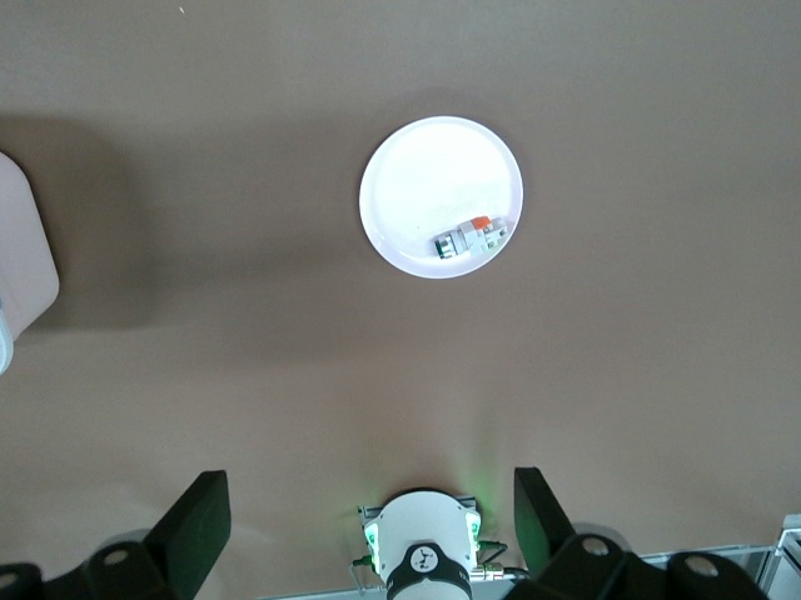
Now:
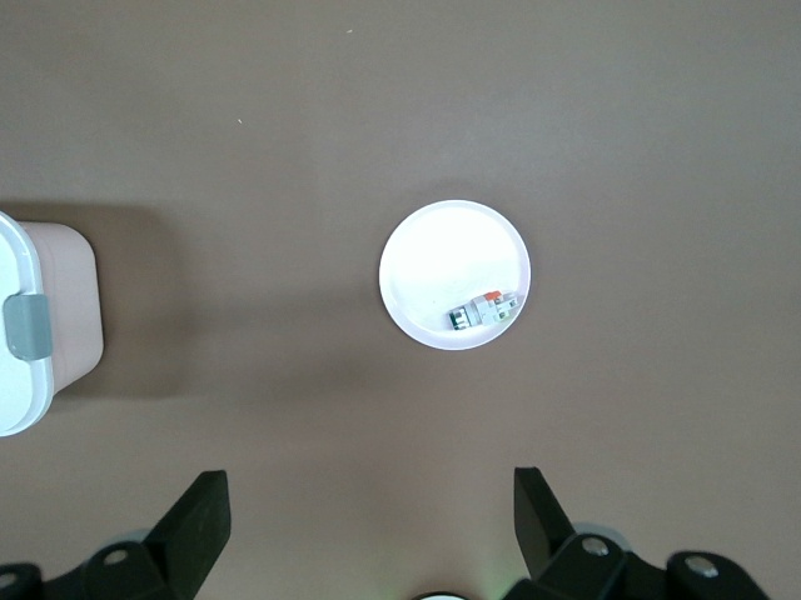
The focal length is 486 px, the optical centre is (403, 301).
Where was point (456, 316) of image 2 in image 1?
[441, 245]
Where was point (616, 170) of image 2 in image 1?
[626, 81]
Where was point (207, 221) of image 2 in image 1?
[156, 138]
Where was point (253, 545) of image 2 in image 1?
[243, 458]
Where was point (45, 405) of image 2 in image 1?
[6, 360]
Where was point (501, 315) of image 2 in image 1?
[489, 245]
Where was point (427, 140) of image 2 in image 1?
[413, 40]
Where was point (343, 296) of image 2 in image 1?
[320, 222]
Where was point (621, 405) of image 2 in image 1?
[601, 327]
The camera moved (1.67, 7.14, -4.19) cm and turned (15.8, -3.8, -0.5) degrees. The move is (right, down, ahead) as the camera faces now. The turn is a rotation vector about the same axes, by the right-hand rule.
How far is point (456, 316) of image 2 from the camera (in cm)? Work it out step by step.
Same point in image 1: (441, 245)
Lens distortion: small
Without the rotation = (441, 245) rotated by (-15.8, 3.8, 0.5) degrees = (474, 381)
Shift in y = 381 - 316 = 65 px
Pixels from centre = 381 - 301 = 80 px
Depth = (focal length * move down - pixels from centre * move ahead) / shift = (486 * 7.14 - 80 * (-4.19)) / 65 = (3470.04 - (-335.2)) / 65 = 3805.24 / 65 = 58.5 cm
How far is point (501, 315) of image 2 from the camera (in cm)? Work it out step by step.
Same point in image 1: (489, 245)
Lens distortion: small
Without the rotation = (489, 245) rotated by (-15.8, 3.8, 0.5) degrees = (523, 381)
Shift in y = 381 - 315 = 66 px
Pixels from centre = 381 - 301 = 80 px
Depth = (focal length * move down - pixels from centre * move ahead) / shift = (486 * 7.14 - 80 * (-4.19)) / 66 = (3470.04 - (-335.2)) / 66 = 3805.24 / 66 = 57.7 cm
